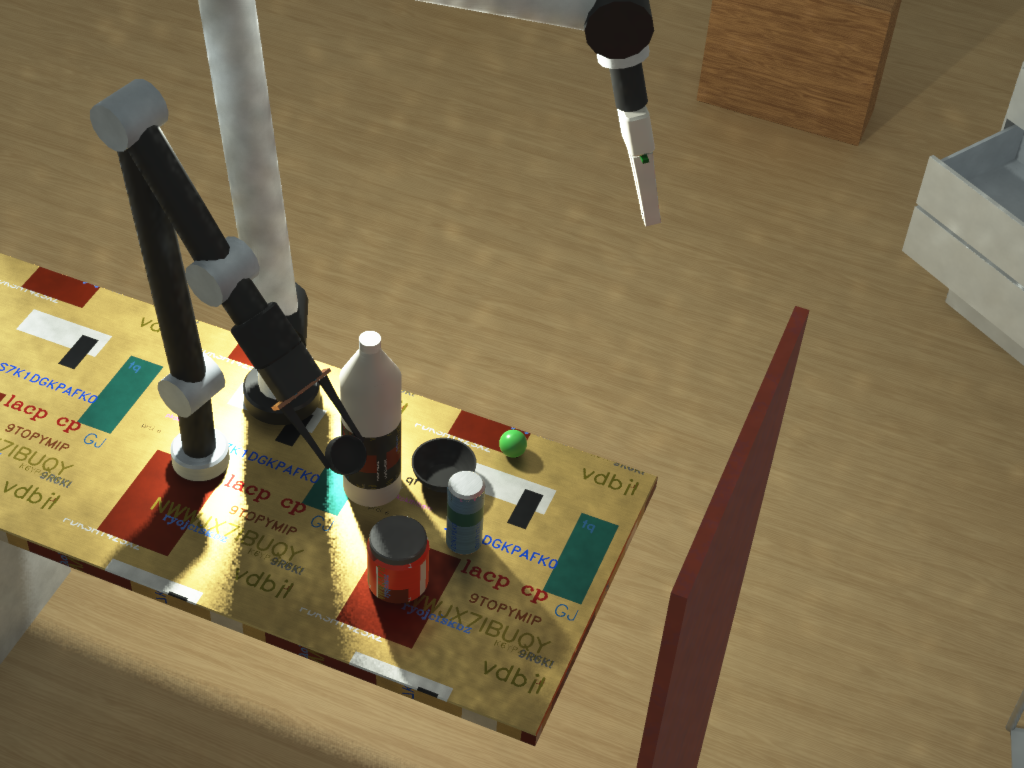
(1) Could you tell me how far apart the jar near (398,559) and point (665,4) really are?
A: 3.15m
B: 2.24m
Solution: A
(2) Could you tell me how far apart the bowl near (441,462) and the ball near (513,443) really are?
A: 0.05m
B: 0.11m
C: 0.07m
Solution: B
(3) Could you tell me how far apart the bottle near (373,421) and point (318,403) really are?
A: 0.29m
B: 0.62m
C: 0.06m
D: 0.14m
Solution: A
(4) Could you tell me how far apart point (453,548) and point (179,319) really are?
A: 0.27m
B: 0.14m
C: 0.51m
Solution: C
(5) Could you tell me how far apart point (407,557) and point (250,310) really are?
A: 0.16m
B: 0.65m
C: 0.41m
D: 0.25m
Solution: C
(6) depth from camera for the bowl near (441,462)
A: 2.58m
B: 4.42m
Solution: A
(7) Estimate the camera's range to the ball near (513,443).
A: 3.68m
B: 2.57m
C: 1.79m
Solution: B
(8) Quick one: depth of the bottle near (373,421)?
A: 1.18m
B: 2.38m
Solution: B
